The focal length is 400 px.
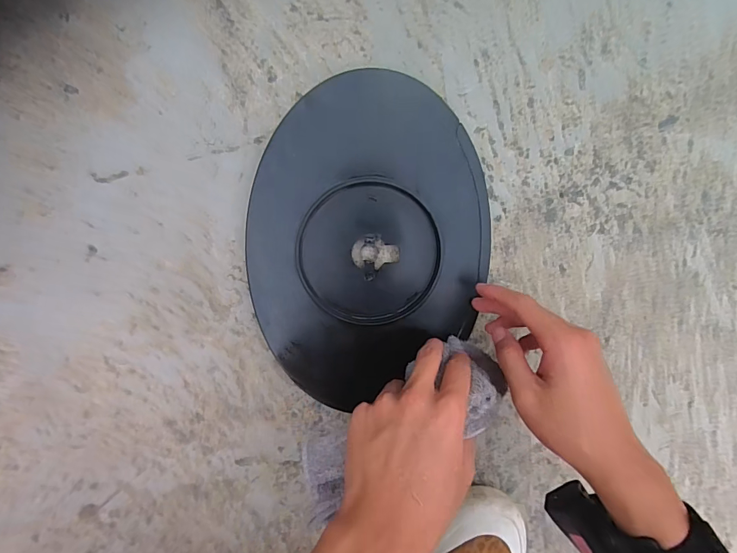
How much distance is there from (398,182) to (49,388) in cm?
38.3

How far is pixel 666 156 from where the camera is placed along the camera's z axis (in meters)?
0.384

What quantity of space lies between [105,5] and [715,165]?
0.571m

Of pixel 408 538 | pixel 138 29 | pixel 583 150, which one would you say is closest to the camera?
pixel 408 538

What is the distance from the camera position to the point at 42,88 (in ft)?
1.115

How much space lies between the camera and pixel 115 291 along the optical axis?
1.221ft

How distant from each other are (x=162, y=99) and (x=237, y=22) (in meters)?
0.093

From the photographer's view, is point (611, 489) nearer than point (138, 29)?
Yes

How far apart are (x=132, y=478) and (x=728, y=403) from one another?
0.626m

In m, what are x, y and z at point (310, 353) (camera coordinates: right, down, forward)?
(-0.054, 0.071, 0.369)

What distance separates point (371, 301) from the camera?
0.378 m

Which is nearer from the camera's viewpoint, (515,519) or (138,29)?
(138,29)

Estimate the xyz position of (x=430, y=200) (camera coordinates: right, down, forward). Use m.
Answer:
(0.056, -0.068, 0.359)

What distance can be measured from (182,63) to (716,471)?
67.8cm

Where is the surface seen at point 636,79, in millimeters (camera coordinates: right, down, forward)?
(247, -182, 370)

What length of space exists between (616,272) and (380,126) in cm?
27.4

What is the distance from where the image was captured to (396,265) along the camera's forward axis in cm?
38.1

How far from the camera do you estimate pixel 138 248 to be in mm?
368

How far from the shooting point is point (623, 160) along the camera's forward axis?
0.382 metres

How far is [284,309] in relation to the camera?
37.0 cm

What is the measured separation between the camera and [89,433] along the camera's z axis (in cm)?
39.0

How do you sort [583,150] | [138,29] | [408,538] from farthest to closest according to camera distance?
[583,150] > [138,29] > [408,538]

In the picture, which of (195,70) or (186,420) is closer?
(195,70)
